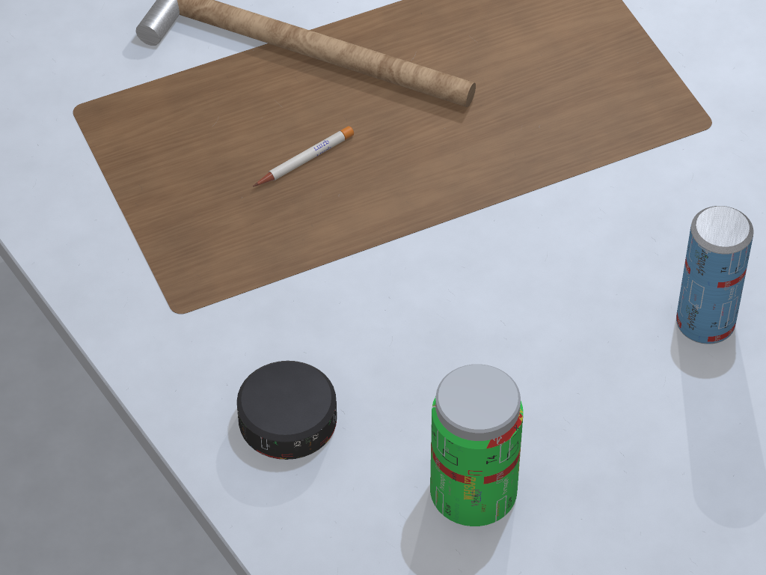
<question>What's the grasp width for the can located at x=714, y=274 in m? Digits only.</question>
<answer>0.05</answer>
<question>What's the grasp width for the jar in m? Digits only.</question>
<answer>0.07</answer>
<question>What distance separates the pen from the camera in m? Digits only.</question>
<answer>2.07</answer>
